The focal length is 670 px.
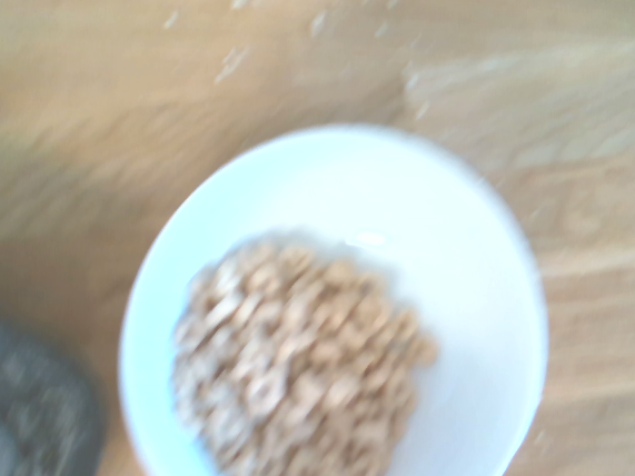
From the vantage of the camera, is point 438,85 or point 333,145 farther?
point 438,85

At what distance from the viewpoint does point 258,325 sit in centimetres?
28.1

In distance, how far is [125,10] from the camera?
0.308 m

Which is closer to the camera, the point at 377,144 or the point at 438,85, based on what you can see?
the point at 377,144

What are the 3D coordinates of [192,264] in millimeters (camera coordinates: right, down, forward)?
(-52, 11, 280)

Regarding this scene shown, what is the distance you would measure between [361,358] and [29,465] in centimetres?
13.6

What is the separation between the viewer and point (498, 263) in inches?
10.49

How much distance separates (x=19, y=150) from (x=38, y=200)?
2.4 cm

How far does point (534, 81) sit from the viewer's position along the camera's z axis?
30.0cm

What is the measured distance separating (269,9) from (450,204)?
0.122 m

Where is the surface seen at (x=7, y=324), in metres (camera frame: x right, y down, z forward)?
(-0.131, 0.036, 0.289)

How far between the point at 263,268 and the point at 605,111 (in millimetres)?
165

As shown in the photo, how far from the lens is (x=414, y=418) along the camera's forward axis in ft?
0.920

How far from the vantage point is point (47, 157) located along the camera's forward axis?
0.300 meters

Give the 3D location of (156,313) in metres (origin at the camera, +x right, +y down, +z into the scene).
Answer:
(-0.064, 0.030, 0.270)

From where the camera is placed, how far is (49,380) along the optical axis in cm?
26.7

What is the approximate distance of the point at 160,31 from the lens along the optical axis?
1.005 feet

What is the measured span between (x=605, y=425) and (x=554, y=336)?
0.133 ft

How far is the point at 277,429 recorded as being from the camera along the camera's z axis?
0.906 ft

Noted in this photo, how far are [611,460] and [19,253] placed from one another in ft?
0.862

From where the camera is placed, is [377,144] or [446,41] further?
[446,41]
